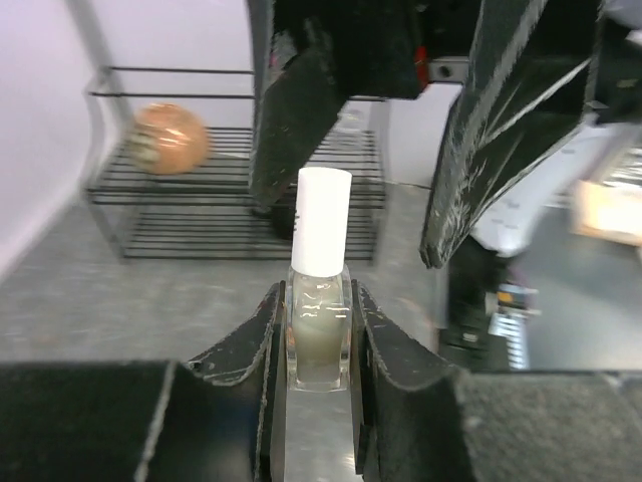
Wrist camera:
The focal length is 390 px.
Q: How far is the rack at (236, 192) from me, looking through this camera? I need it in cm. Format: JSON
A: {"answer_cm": 77.8}
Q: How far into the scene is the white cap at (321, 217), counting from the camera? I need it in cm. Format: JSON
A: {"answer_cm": 11.1}
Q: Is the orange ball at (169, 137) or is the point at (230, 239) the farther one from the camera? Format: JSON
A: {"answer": "point at (230, 239)"}
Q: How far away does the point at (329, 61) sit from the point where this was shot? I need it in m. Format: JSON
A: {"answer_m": 0.182}
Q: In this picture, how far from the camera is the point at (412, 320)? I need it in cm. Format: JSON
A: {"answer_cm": 62.0}
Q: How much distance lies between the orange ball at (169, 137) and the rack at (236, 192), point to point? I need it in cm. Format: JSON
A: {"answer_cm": 21.5}
